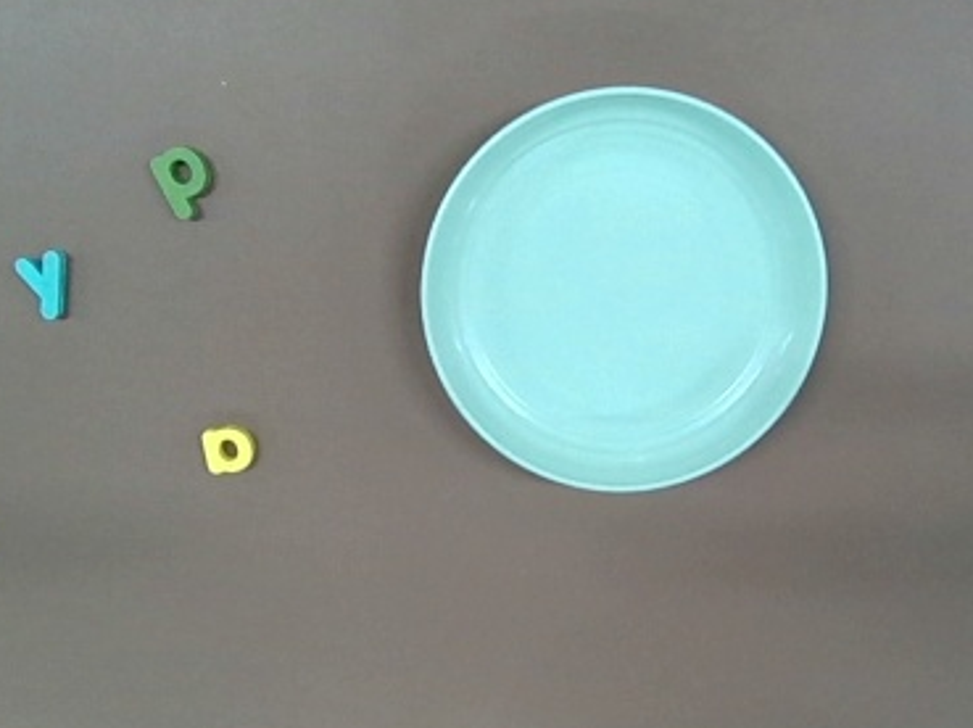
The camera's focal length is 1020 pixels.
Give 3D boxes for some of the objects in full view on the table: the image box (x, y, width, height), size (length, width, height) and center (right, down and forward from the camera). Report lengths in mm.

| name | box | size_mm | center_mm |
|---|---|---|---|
| turquoise plate | [422, 87, 406, 404] | [194, 193, 22] | [69, -34, 512] |

